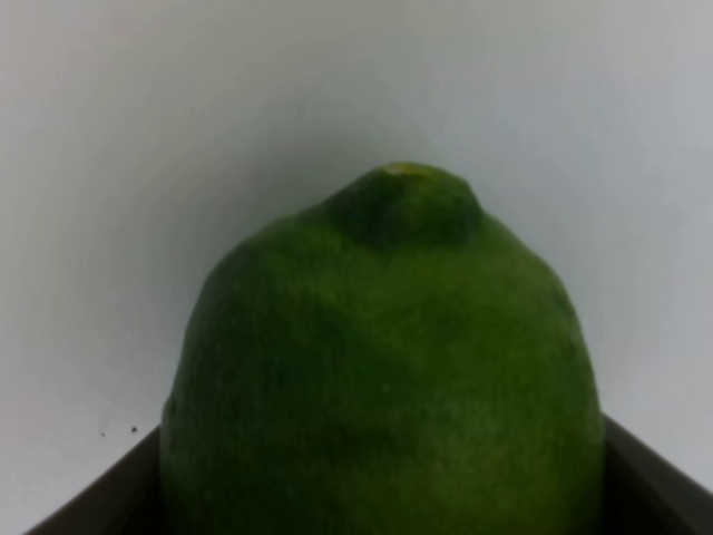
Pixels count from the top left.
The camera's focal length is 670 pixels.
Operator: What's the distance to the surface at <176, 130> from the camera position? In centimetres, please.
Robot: roughly 11.3cm
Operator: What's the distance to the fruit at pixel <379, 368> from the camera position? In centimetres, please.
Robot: roughly 7.0cm
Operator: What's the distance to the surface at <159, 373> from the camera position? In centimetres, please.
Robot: roughly 12.9cm
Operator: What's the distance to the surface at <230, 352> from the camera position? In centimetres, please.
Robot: roughly 7.6cm
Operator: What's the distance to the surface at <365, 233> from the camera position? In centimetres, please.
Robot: roughly 7.8cm
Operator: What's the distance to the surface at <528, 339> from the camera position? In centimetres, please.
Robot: roughly 7.8cm
